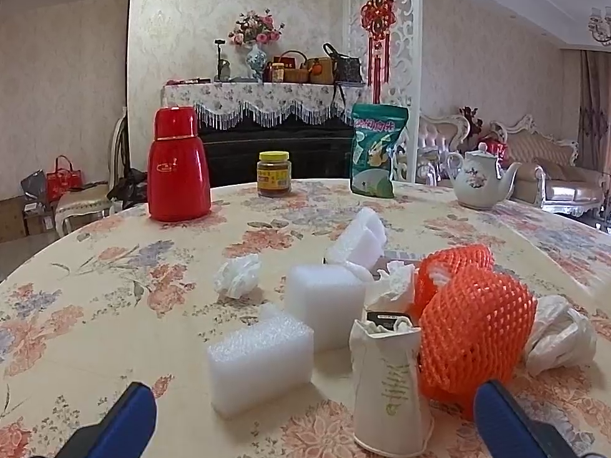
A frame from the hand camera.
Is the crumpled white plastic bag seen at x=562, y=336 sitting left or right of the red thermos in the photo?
Right.
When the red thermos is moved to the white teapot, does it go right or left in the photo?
Right.
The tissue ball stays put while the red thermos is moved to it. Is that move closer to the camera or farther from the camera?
Closer.
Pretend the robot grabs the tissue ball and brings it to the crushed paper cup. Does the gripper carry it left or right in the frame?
Right.
